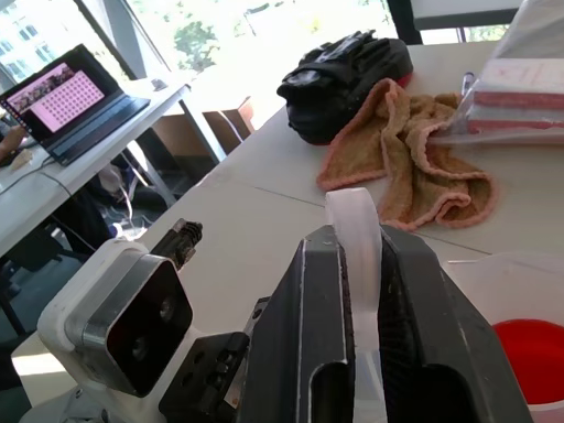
### Please identify which of pixel <290, 140> and pixel <381, 288> is nearest the camera.
pixel <381, 288>

### What distance is there between pixel <359, 44> and pixel <152, 102>? Use meters.
0.945m

### Tell me how far into the scene pixel <359, 44> sits, measured from the camera. Use meters.
0.641m

### Estimate how far from the lens pixel <152, 102> is. Use meters.
1.416m

### For pixel <350, 76> and pixel <100, 280>, how much farther from the camera is the first? Use meters.
0.450m

### Distance of pixel <107, 310> from camera < 0.3m? (yes/no)
yes

